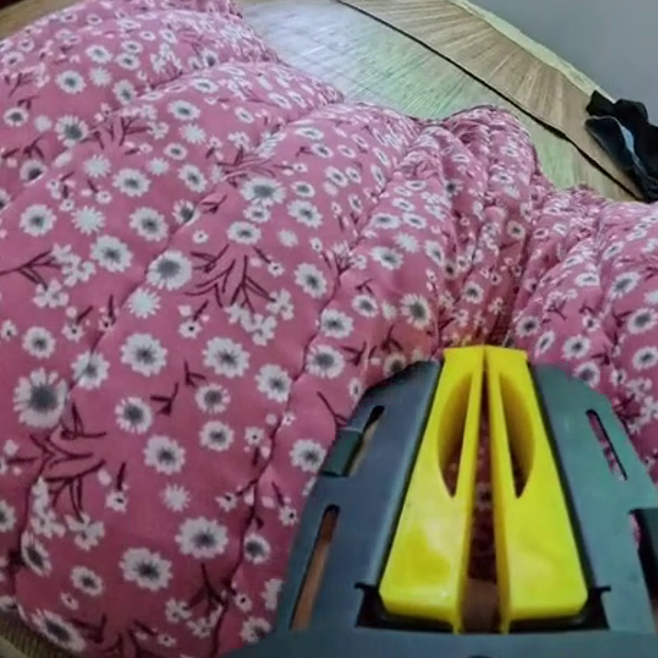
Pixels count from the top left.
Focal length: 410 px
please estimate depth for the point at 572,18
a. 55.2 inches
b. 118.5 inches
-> a
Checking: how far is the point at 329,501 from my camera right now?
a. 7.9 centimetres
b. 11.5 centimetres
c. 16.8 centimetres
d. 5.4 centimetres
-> a
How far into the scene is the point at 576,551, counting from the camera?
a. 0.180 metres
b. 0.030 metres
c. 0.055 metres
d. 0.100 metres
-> c
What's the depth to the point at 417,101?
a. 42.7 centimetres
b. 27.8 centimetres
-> a
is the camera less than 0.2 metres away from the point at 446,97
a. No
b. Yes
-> a
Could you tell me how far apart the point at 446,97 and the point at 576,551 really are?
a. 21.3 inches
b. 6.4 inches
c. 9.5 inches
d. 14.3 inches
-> a
